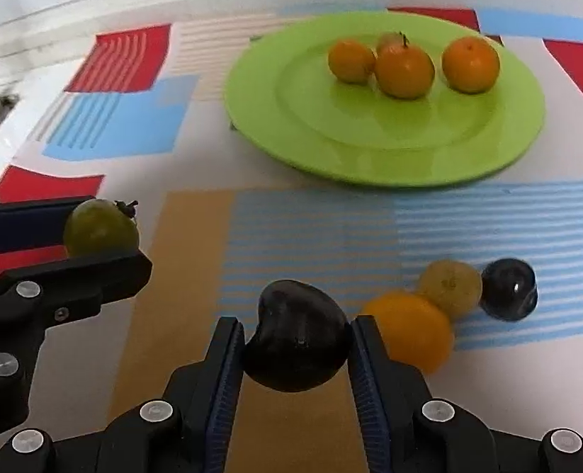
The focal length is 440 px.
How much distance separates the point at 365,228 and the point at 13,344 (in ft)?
0.559

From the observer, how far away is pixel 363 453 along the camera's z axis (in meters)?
0.149

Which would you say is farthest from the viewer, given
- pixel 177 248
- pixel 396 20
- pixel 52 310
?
pixel 396 20

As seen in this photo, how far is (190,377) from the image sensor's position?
0.302 ft

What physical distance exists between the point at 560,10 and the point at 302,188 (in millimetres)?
347

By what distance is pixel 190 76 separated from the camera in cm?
33.8

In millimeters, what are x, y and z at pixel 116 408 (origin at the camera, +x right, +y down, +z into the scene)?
(-75, 75, 168)

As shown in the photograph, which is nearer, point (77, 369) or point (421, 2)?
point (77, 369)

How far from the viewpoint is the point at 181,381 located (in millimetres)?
91

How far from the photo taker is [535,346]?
166 millimetres

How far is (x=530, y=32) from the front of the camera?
1.111 feet

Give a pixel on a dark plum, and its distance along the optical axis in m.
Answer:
(297, 346), 0.105 m

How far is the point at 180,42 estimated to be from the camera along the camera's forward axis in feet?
1.200

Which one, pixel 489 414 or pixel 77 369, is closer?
pixel 489 414

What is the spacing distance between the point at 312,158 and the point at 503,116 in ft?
0.424

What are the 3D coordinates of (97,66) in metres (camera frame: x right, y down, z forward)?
(-0.182, -0.156, 0.355)

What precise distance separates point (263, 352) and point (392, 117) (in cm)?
20.6

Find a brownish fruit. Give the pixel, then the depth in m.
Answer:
(450,287), 0.163 m

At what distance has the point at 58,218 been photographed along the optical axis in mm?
143
